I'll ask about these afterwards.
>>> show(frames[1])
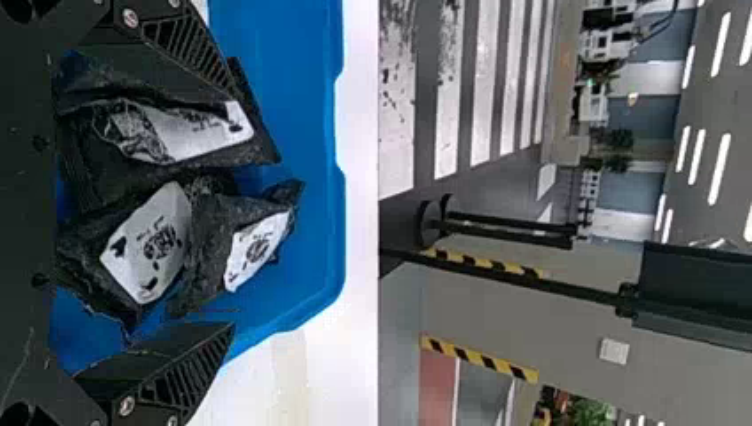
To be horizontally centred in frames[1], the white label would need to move right.
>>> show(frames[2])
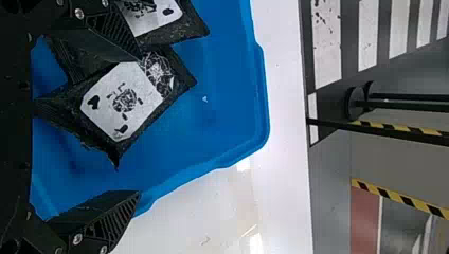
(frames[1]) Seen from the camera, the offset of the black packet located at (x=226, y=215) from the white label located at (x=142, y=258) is 4.9cm right, 2.6cm up and 0.6cm forward.
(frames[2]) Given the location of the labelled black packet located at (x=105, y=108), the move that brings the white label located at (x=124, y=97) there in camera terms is 1.2cm left, 1.1cm down and 1.0cm back.
